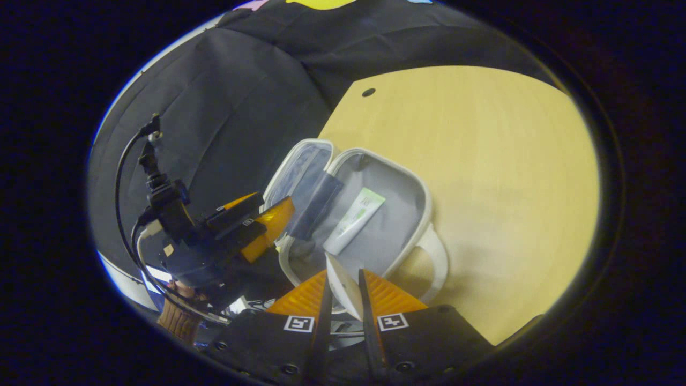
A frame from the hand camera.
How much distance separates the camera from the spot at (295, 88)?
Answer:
I'd estimate 31.2 in.
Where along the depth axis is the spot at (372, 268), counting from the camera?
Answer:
It's 10.7 in away.
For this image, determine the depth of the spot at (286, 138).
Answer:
Somewhere near 39.9 in.
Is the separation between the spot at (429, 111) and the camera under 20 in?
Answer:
yes
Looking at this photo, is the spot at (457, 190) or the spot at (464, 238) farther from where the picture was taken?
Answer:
Probably the spot at (457, 190).
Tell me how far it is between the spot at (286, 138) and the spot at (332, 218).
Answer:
About 35.1 in.
